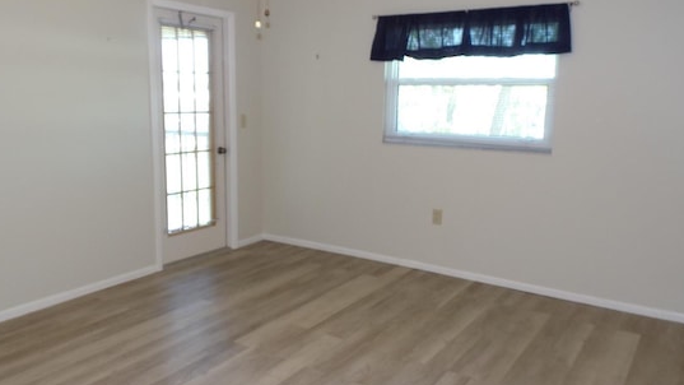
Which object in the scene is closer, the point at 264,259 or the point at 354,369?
the point at 354,369

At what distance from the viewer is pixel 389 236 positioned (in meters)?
4.77

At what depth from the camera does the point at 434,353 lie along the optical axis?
10.3 feet

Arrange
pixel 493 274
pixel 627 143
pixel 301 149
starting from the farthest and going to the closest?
pixel 301 149 > pixel 493 274 > pixel 627 143

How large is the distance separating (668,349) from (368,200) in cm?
239

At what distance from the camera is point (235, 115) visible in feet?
16.2

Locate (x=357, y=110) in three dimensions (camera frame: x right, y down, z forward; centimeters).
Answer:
(13, -68, 475)

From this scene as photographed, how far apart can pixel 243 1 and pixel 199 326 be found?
2860 millimetres

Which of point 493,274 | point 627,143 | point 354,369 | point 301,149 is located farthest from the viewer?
point 301,149

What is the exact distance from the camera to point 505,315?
146 inches

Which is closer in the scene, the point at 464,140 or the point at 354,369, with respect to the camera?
the point at 354,369

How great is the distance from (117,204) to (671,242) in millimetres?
3695

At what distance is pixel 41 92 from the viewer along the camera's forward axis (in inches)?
136

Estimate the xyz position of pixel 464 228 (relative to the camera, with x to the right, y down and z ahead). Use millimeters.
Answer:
(933, 276, 4388)

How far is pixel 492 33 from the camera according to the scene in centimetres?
400

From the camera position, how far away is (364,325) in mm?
3515

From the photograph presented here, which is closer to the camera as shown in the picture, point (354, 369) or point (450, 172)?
point (354, 369)

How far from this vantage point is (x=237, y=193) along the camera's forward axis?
5101 millimetres

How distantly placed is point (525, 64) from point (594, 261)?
143 centimetres

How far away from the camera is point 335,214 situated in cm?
503

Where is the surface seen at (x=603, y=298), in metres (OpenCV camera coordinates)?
(1.75, 0.71, 3.89)

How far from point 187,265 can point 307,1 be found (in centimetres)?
243

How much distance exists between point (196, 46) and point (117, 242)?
167 cm
